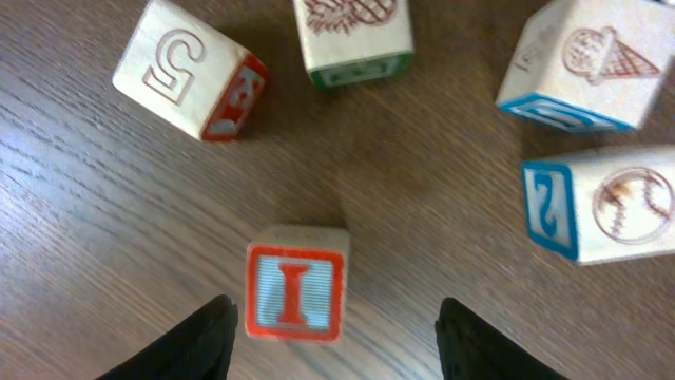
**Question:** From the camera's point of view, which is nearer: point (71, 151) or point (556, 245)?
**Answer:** point (556, 245)

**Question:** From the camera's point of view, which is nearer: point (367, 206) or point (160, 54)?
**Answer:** point (160, 54)

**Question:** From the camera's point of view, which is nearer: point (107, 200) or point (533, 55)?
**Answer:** point (533, 55)

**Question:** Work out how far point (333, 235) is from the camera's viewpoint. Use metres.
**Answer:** 0.120 m

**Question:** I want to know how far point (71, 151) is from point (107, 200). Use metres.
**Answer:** 0.024 m

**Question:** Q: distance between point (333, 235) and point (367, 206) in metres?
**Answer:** 0.020 m

